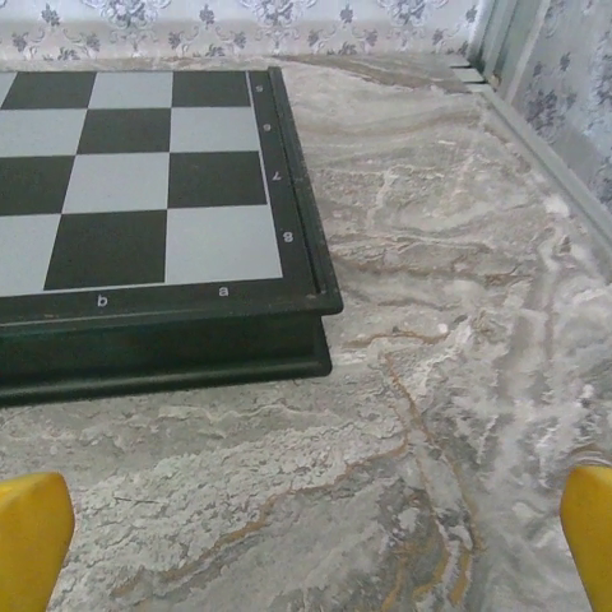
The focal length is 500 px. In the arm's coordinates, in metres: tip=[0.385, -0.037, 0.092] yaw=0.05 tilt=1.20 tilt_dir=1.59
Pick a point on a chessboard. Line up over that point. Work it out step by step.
Chessboard: at (114, 235)
Where the gripper would land: (303, 595)
Offset right in the picture ≈ -0.072 m
Offset up in the picture ≈ 0.109 m
Picture right, in the arm's axes = (cos(yaw), sin(yaw)) = (cos(0.05), sin(0.05)) = (0.999, 0.050)
Picture up, in the arm's axes = (-sin(yaw), cos(yaw)) = (-0.050, 0.999)
Move = offset right × picture right + offset up × picture up = -0.072 × (0.999, 0.050) + 0.109 × (-0.050, 0.999) = (-0.077, 0.105) m
New position = tip + move = (0.385, -0.037) + (-0.077, 0.105) = (0.308, 0.068) m
Distance to move = √((-0.077)² + 0.105²) = 0.130 m
Lined up already (within 0.02 m)? 0.130 ≥ 0.02, so no
